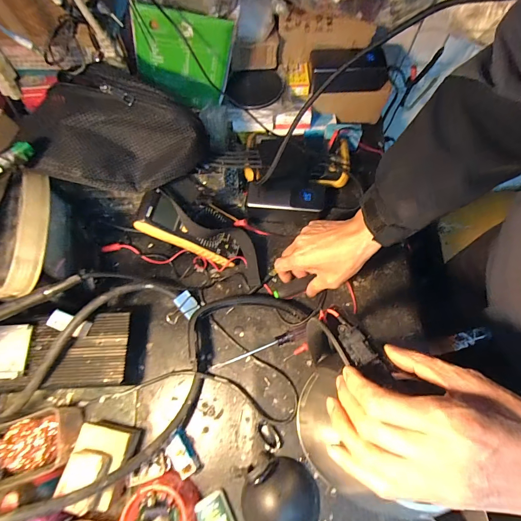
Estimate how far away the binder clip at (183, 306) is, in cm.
47.5
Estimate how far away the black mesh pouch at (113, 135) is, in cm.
38.0
